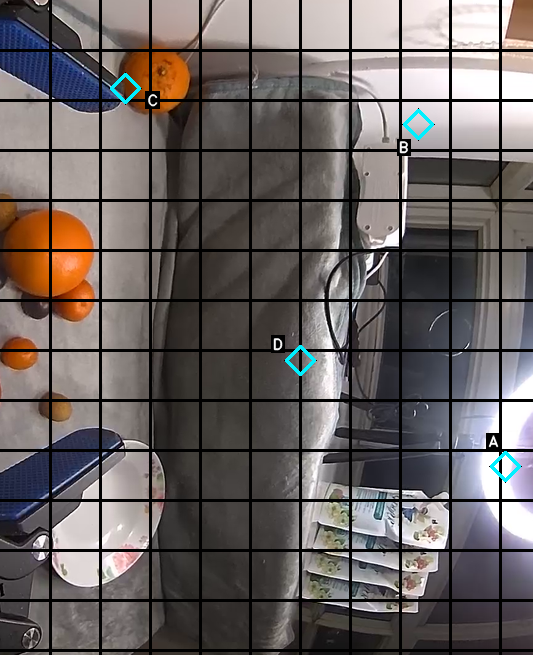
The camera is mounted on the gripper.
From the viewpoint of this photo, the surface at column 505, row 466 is 41.1 cm away.
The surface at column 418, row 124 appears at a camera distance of 46.6 cm.
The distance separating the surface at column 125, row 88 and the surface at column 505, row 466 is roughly 64.1 cm.
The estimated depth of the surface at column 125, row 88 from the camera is 29.9 cm.
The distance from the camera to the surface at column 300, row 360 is 37.1 cm.
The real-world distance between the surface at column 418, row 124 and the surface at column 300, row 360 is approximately 38.8 cm.
